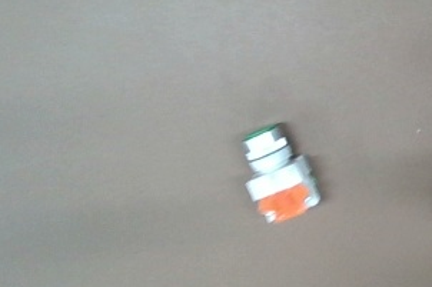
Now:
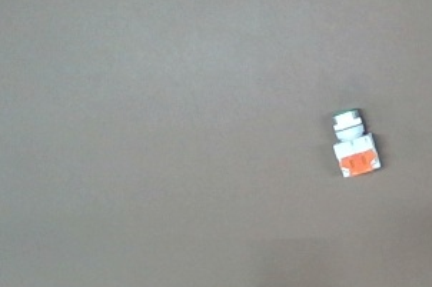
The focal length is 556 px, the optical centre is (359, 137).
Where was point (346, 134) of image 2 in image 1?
[266, 164]
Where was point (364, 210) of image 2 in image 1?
[305, 258]
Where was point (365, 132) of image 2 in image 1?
[293, 156]
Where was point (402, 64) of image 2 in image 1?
[336, 56]
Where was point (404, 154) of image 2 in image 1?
[351, 180]
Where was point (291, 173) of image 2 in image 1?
[201, 216]
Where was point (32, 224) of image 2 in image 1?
out of view
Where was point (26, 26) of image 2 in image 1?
out of view
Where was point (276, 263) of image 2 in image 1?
out of view
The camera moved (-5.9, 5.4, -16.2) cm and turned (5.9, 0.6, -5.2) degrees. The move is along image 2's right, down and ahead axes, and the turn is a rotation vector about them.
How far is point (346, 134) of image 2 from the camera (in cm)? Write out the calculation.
Same point in image 1: (266, 164)
Lens distortion: small
Corrected for the turn = (266, 164) rotated by (-5.9, -0.6, 5.2) degrees = (254, 213)
Disparity in x = 254 - 346 = -92 px
Pixels from centre = 254 - 359 = -105 px
Depth = (focal length · move right - pixels from centre · move ahead) / disparity = (556 · (-5.9) - (-105) · (-16.2)) / (-92) = (-3280.4 - 1701) / (-92) = -4981.4 / (-92) = 54.1 cm
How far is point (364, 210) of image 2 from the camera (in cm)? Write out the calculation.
Same point in image 1: (305, 258)
Lens distortion: small
Corrected for the turn = (305, 258) rotated by (-5.9, -0.6, 5.2) degrees = (284, 314)
Disparity in y = 314 - 210 = 104 px
Pixels from centre = 314 - 137 = 177 px
Depth = (focal length · move down - pixels from centre · move ahead) / disparity = (556 · 5.4 - 177 · (-16.2)) / 104 = (3002.4 - (-2867.4)) / 104 = 5869.8 / 104 = 56.4 cm
